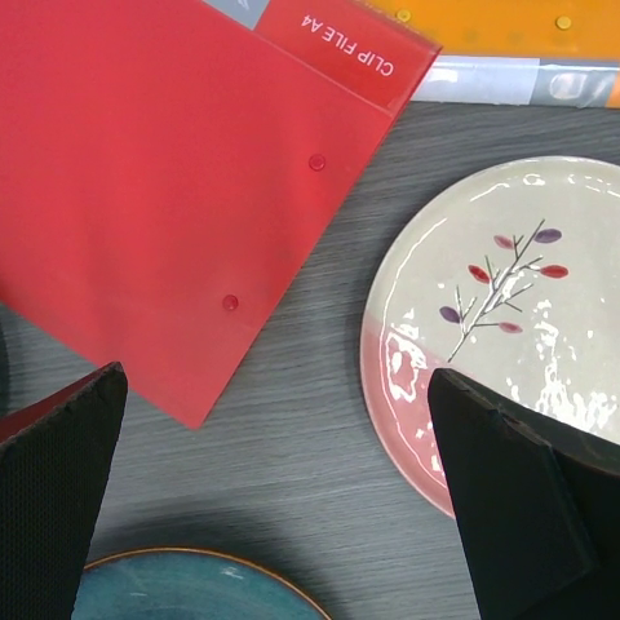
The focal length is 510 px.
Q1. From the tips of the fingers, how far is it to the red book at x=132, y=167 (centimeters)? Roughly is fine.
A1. 18 cm

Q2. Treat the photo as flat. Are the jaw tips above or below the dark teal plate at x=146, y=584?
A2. Above

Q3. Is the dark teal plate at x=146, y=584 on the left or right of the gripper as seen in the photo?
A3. Left

